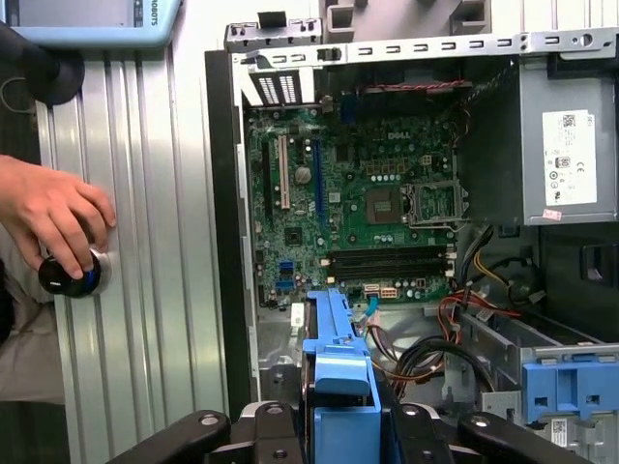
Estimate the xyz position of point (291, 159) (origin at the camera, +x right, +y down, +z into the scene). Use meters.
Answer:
(-0.021, -0.093, 0.458)

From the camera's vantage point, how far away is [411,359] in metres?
0.435

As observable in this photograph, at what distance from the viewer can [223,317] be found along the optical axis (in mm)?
314

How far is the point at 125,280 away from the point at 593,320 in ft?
1.749

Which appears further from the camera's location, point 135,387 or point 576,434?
point 135,387

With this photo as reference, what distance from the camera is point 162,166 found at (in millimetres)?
484

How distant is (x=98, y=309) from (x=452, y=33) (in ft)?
1.855

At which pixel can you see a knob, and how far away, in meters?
(67,278), 0.439 meters

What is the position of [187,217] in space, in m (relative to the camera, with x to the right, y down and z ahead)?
(-0.156, -0.026, 0.488)

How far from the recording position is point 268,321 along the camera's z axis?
1.564 feet

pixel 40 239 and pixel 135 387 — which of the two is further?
pixel 135 387

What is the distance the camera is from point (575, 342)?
0.345 meters

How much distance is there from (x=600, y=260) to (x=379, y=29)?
0.346m

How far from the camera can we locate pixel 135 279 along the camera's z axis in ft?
1.621

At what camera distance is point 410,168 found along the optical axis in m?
0.456

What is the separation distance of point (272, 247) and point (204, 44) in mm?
268

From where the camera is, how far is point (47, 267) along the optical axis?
1.438 feet
